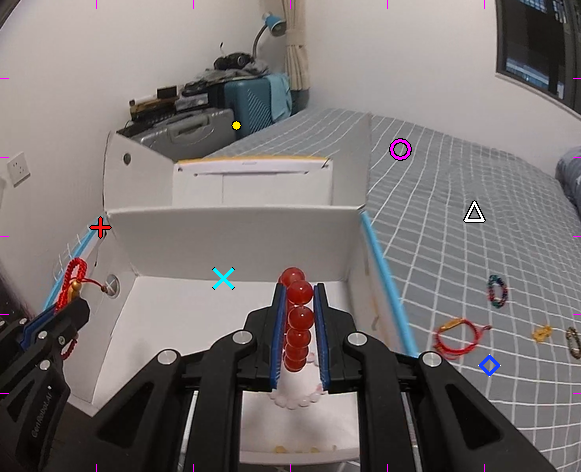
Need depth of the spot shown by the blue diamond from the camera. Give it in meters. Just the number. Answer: 0.197
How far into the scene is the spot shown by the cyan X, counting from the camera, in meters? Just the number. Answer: 0.329
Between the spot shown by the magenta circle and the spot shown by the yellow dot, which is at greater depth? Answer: spot shown by the yellow dot
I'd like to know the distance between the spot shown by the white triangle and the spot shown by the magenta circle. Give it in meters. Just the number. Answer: 0.416
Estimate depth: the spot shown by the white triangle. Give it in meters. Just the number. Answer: 0.508
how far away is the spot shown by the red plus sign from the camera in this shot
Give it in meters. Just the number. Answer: 0.248
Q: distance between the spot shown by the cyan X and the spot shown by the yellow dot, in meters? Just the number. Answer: 0.829
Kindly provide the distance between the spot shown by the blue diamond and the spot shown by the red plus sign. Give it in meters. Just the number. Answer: 0.531
